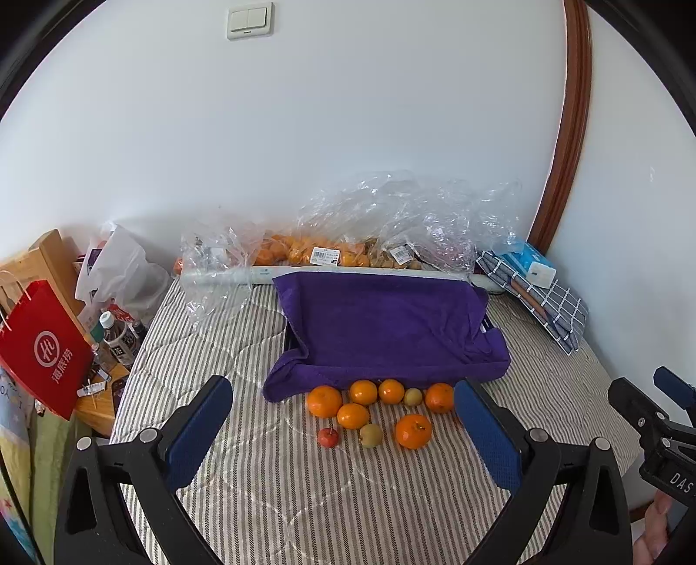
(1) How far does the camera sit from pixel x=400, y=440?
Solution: Somewhere near 0.266 metres.
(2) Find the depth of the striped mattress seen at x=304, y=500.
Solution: Roughly 0.220 metres.
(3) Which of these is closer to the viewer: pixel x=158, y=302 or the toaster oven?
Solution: I can't find the toaster oven in this picture.
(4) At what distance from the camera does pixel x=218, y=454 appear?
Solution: About 0.247 metres.
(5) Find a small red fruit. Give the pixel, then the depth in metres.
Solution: x=328, y=437, 0.266 metres
